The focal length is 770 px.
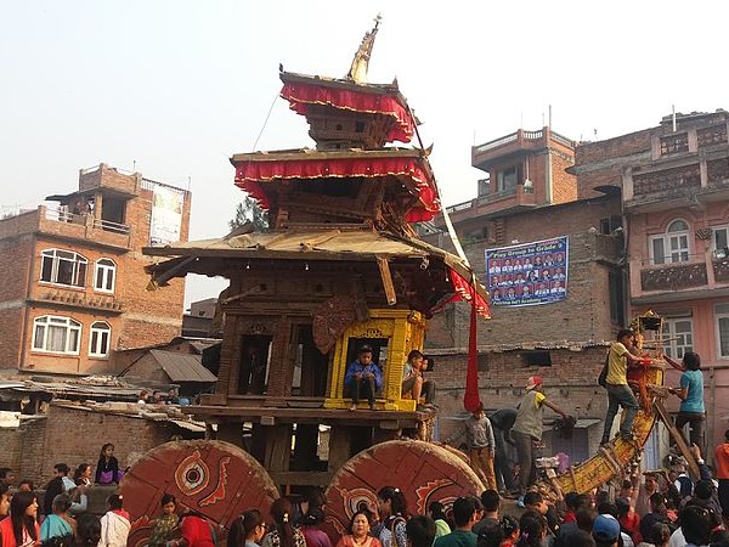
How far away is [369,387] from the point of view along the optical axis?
1053cm

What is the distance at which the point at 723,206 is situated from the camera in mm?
26301

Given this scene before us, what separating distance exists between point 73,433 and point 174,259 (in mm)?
16582

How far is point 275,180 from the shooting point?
11974 millimetres

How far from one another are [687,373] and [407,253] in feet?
17.0

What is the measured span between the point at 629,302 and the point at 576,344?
4.41 meters

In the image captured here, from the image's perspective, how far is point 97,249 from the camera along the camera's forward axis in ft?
131

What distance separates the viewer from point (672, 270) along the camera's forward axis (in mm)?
26688

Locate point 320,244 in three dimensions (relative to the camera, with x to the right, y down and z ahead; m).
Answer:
(-0.62, -0.40, 10.89)

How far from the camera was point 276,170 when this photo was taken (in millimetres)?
11689

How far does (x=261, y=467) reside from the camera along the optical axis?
1033 cm

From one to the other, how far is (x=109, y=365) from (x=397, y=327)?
31.8m

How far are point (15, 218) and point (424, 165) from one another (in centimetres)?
3262

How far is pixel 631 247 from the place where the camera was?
28302mm

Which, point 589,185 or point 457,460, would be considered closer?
point 457,460

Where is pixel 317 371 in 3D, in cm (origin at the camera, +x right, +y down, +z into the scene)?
(-73, 154, 1218)

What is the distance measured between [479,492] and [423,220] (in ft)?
21.8

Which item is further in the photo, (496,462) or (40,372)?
(40,372)

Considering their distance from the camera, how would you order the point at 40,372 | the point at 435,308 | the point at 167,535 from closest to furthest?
the point at 167,535 < the point at 435,308 < the point at 40,372

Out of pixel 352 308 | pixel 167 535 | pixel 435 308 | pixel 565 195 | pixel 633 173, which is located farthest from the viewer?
pixel 565 195

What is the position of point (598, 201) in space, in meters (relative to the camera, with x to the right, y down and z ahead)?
(9.37, -2.90, 30.43)

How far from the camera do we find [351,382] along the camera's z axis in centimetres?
1061

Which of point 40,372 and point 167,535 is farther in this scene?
point 40,372
